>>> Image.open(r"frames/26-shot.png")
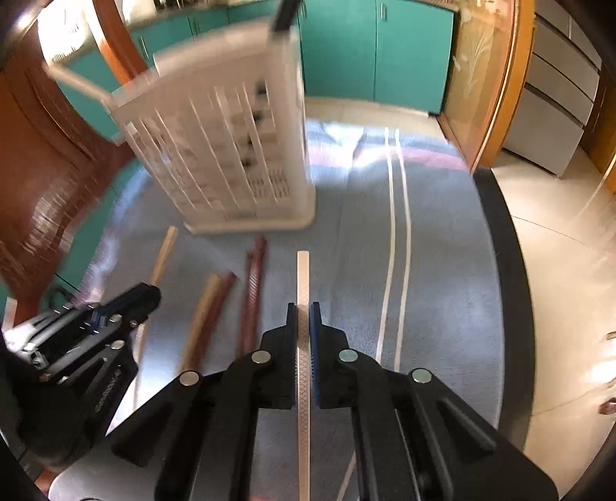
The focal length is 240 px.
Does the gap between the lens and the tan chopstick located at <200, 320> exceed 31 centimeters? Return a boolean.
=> false
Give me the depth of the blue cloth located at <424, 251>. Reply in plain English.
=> The depth is 17.8 centimeters.
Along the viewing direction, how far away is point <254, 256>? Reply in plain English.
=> It's about 20.1 centimeters away.
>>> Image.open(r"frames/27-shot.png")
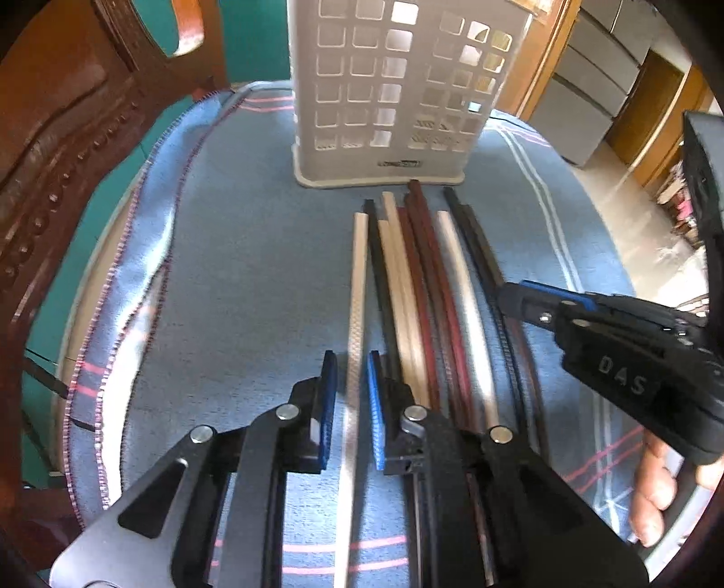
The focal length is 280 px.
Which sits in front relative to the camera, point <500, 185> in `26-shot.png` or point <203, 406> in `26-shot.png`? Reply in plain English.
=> Closer: point <203, 406> in `26-shot.png`
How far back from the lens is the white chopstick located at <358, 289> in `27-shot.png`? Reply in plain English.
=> It's roughly 15.1 centimeters from the lens.
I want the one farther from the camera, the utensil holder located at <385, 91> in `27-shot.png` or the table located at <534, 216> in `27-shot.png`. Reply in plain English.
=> The table is further away.
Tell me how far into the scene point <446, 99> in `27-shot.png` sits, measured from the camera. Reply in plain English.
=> Roughly 14.4 centimeters from the viewpoint.
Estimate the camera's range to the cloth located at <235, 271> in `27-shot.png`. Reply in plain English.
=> 14.6 centimeters.
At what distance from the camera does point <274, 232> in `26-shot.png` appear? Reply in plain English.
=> Depth: 21.4 centimeters.
